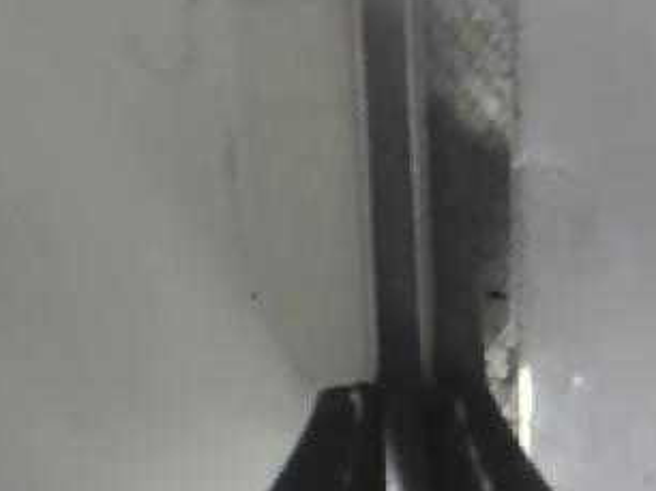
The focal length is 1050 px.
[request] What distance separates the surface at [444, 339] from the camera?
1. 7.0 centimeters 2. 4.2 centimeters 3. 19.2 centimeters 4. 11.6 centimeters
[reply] 4
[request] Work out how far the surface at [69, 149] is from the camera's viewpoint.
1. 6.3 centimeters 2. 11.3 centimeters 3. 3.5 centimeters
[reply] 2
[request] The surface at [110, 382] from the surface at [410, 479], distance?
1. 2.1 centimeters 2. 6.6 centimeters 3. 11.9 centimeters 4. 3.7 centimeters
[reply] 4
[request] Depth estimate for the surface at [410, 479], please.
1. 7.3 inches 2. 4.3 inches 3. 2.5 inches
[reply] 2
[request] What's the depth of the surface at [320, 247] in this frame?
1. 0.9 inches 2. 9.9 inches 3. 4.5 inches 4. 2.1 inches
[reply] 3
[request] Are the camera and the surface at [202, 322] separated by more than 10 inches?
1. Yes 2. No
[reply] 2
